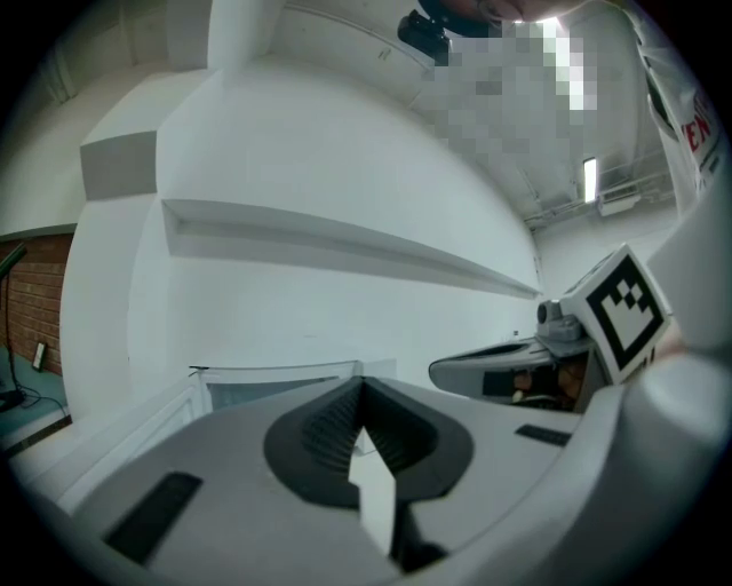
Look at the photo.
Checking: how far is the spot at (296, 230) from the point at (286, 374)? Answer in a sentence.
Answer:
The actual distance between the spot at (296, 230) and the point at (286, 374) is close to 22.8 inches.
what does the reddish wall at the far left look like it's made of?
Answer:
it looks like it's made of brick.
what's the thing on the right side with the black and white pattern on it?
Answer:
it's a white cube with a black and white square marker on its face.
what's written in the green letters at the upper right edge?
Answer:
the letters there are red, not green, and look like "en".
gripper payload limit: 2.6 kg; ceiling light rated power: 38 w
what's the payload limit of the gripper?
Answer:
2.6 kg
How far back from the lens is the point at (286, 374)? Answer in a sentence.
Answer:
The camera sees the point at (286, 374) at a depth of 12.2 inches.
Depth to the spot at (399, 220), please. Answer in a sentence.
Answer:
Seen from the camera, the spot at (399, 220) lies at a depth of 31.2 inches.
